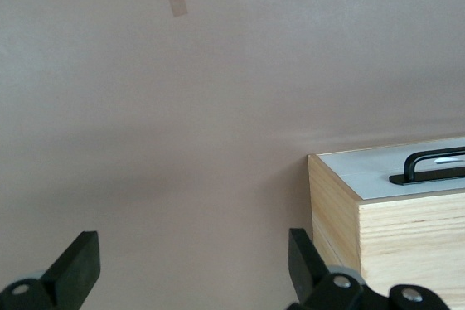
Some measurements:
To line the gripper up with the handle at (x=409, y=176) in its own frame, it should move 9.9 inches right and 1.4 inches down.
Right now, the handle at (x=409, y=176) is 13.5 inches from the gripper tips.
